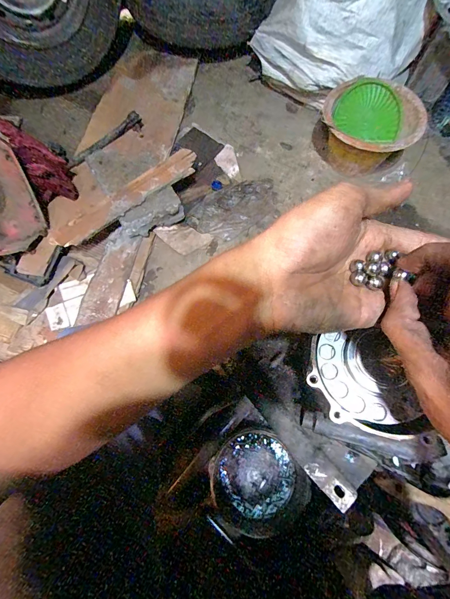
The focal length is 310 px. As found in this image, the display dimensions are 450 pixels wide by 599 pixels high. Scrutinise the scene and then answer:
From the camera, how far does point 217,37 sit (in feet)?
3.379

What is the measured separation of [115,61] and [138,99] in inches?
6.42

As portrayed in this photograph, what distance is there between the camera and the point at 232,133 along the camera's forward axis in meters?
0.988

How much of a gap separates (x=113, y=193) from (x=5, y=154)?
24.7cm

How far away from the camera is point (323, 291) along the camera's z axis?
0.189m

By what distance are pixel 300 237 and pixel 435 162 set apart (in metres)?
1.074

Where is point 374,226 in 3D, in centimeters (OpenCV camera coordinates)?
(10.2, -5.0, 21.3)

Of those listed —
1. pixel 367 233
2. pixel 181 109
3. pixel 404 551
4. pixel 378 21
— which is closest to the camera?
pixel 367 233

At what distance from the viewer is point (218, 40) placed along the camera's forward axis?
3.389 feet

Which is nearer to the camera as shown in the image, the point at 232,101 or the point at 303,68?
the point at 303,68

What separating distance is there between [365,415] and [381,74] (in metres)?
1.008

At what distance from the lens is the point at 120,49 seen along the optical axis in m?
1.025

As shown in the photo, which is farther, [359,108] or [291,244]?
[359,108]

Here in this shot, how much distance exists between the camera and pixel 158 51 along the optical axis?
1034mm

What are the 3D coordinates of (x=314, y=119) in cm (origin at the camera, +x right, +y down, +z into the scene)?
(28.3, -57.1, 98.4)

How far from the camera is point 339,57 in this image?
843 millimetres

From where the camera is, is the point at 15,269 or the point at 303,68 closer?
the point at 15,269

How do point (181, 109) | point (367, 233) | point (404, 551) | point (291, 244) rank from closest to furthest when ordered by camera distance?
point (291, 244)
point (367, 233)
point (404, 551)
point (181, 109)

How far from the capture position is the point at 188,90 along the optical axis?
1.020m

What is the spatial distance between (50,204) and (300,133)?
2.545 ft

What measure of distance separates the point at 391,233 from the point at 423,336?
3.01 inches

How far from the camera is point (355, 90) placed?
2.703ft

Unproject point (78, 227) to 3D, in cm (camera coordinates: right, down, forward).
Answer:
(-35.9, -17.6, 75.8)
